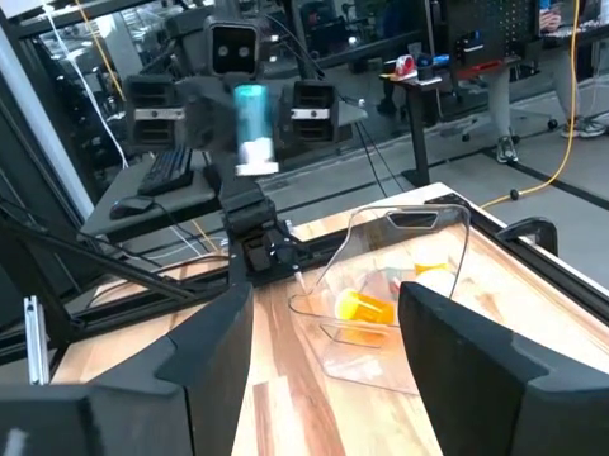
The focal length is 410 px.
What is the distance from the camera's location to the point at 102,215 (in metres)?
1.039

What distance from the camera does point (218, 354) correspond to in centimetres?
7.2

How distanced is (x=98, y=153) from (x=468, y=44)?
10.068 ft

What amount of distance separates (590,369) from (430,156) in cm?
341.7

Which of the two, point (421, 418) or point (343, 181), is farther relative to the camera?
point (343, 181)

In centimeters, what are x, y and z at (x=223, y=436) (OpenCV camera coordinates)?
(-1.5, 4.0, 7.8)

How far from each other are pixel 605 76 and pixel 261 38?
13.943 ft

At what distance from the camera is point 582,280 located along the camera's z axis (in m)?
0.505

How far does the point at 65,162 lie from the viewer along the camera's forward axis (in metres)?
3.157

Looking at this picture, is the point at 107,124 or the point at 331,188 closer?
the point at 331,188

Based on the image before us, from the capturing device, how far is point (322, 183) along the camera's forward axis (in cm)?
331.2

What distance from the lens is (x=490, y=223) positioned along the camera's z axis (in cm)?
66.9

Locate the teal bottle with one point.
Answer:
(253, 124)

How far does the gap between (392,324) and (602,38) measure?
2545mm

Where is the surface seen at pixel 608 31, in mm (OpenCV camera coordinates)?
(1630, -1061, 2222)

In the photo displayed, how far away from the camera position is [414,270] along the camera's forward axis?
0.573 m

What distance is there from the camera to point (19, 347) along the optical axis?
2.258ft

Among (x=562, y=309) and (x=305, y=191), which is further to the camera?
(x=305, y=191)

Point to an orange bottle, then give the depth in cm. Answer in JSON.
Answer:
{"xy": [364, 305], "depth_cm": 52.7}
